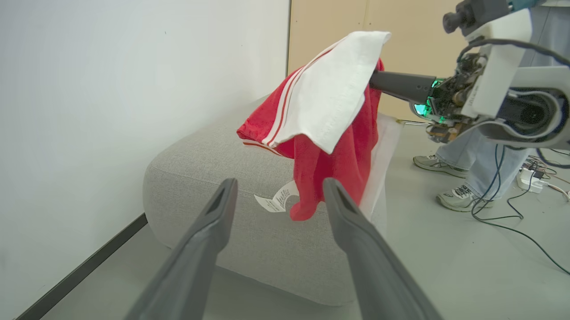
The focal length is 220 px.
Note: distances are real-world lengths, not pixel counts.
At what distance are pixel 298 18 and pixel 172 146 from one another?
1.583 m

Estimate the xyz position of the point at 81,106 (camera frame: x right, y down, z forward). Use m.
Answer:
(-0.494, -0.115, 0.506)

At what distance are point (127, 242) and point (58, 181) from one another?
30.5cm

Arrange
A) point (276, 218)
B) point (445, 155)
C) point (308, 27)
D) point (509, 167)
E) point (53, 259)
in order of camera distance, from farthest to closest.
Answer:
point (308, 27), point (445, 155), point (509, 167), point (53, 259), point (276, 218)

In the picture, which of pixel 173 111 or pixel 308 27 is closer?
pixel 173 111

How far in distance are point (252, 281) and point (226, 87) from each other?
859 mm

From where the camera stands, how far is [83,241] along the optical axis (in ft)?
1.865

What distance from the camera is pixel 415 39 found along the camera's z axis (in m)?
1.521

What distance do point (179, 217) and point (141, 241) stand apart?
1.192 ft

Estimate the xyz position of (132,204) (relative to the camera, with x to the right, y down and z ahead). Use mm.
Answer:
(-503, 169, 707)

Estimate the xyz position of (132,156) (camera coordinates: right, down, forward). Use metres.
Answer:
(-0.478, 0.009, 0.671)

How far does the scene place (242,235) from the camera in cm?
42.5

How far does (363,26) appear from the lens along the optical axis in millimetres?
1565

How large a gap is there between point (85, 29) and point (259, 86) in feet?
3.334

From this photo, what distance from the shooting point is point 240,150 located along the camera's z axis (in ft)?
1.637

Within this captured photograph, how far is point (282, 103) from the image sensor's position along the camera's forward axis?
0.705 ft

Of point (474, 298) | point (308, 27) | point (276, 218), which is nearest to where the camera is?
point (276, 218)

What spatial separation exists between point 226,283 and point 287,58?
1.718m

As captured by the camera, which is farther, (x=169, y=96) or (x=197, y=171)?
(x=169, y=96)

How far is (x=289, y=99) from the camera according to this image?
8.15 inches

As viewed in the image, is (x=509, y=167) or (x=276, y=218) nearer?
(x=276, y=218)

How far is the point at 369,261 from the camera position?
2.54 inches

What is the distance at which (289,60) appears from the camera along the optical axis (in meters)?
1.845
